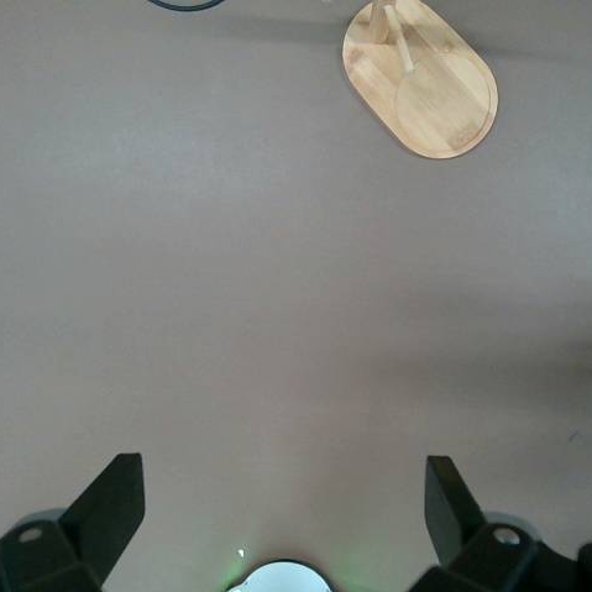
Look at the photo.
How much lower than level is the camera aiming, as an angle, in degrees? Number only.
80
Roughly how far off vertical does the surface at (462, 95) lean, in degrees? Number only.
90
